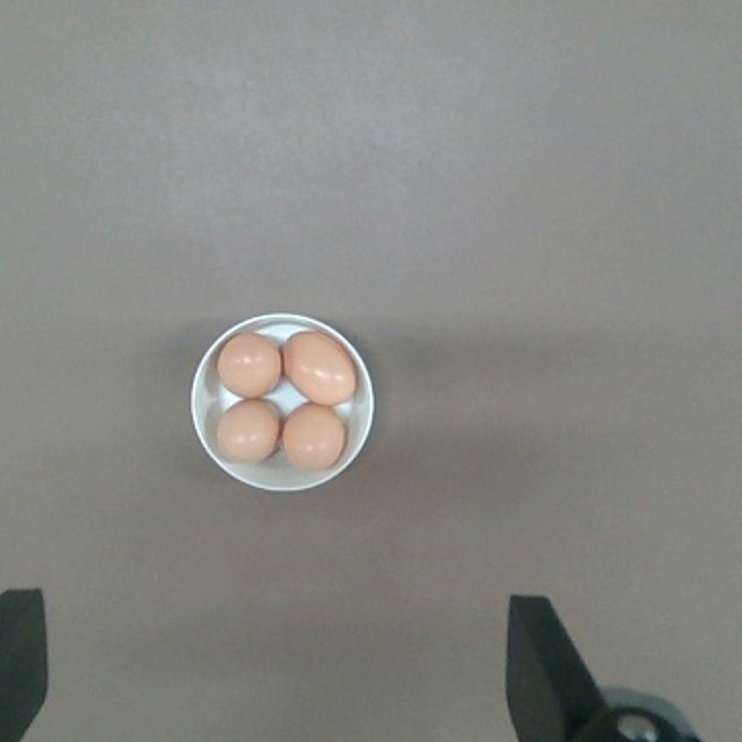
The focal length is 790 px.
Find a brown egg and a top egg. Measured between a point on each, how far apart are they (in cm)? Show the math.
Brown egg: at (316, 360), depth ~ 51.9 cm
Top egg: at (253, 356), depth ~ 51.0 cm
Difference in the image plane ~ 4.1 cm
Depth difference = 51.9 - 51.0 = 0.9 cm
Straight-line distance = sqrt(difference in the image plane**2 + depth difference**2) = sqrt(4.1**2 + 0.9**2) = 4.2 cm
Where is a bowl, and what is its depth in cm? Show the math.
Pixel: (212, 397)
Edge pixels: (192, 402), (373, 402)
Size in pixels = 373 - 192 = 181 px
True size ~ 12.1 cm
Distance from the camera = focal length * true size / size in pixels = 790 * 12.1 / 181 = 52.8 cm
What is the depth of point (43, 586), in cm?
58.5
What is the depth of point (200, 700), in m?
0.599
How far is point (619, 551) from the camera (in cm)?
58.1
